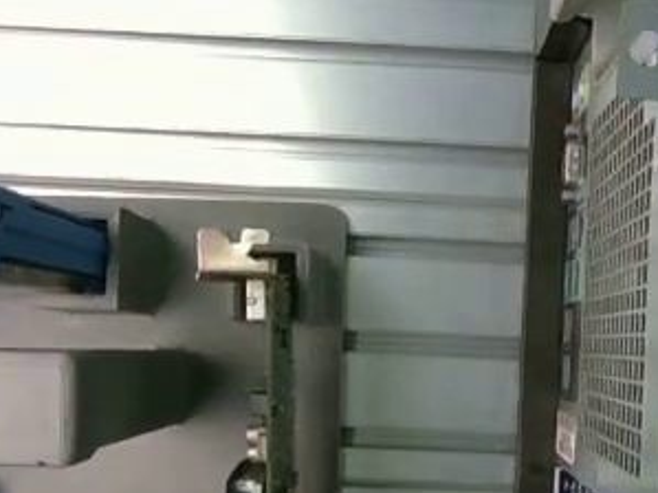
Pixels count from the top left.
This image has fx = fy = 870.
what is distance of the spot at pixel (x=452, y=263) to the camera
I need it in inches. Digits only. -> 14.2
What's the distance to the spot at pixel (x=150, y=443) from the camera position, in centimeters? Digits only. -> 36.1
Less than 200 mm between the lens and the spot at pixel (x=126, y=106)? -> no
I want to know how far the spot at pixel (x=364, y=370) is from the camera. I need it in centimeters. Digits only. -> 36.0
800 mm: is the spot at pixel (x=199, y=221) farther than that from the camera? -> no
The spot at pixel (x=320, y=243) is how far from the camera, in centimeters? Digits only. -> 36.1
